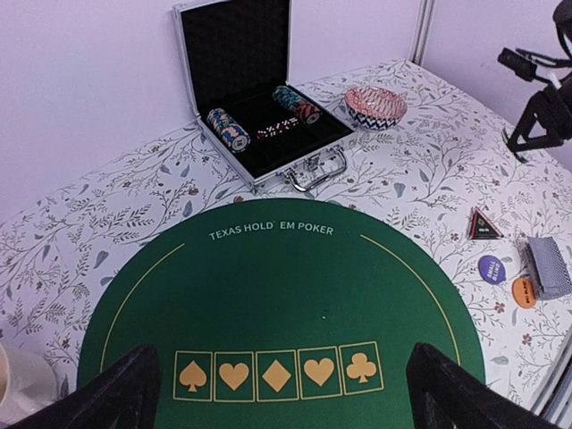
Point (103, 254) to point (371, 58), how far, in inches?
about 29.8in
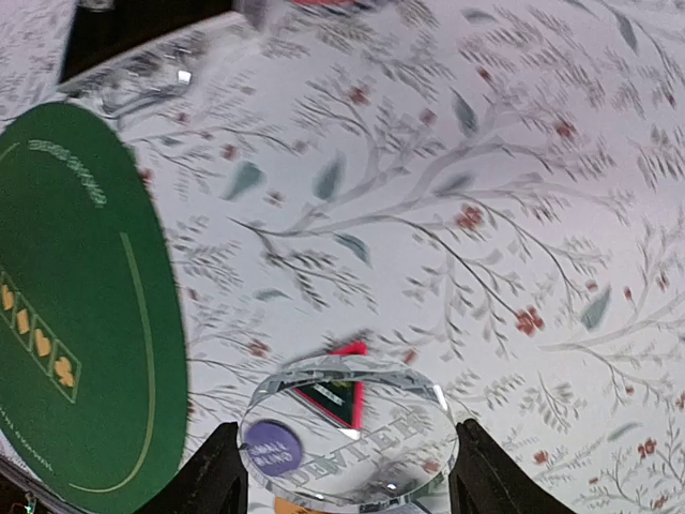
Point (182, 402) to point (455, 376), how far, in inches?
about 8.1in
